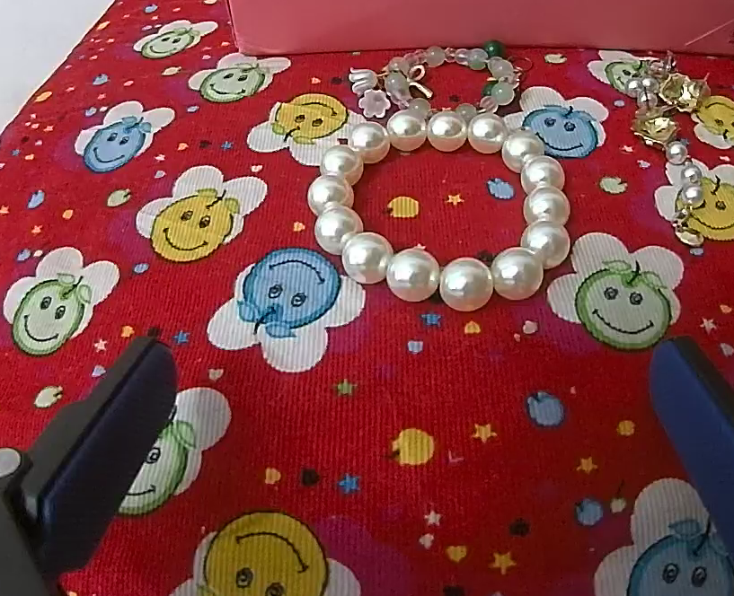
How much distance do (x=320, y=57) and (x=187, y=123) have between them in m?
0.06

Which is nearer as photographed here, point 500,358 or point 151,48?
point 500,358

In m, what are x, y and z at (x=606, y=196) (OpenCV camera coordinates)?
(0.074, -0.030, 0.156)

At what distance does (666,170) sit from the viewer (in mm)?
159

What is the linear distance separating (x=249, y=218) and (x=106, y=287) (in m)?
0.05

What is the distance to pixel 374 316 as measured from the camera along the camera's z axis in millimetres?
139

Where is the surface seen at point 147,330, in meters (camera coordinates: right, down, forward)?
(-0.059, 0.011, 0.142)

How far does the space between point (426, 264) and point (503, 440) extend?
4.7 centimetres

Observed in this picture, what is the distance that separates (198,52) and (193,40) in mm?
14

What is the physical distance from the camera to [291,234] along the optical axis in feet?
0.52

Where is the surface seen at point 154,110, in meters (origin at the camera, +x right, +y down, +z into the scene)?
(-0.085, -0.070, 0.195)

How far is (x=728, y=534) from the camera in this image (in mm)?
69

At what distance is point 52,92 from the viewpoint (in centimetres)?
21.2

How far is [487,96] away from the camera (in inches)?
6.94

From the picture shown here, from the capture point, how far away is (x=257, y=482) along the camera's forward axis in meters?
0.12

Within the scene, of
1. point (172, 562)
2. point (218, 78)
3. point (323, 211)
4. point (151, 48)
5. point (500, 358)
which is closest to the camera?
point (172, 562)

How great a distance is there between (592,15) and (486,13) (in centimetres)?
4.4

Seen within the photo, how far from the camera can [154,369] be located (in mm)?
104

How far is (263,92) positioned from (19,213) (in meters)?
0.10

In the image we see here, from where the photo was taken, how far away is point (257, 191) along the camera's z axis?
16.8cm

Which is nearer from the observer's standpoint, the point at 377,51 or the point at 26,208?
the point at 26,208

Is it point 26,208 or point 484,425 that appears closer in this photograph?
point 484,425

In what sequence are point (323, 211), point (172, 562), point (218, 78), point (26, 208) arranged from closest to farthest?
point (172, 562) → point (323, 211) → point (26, 208) → point (218, 78)
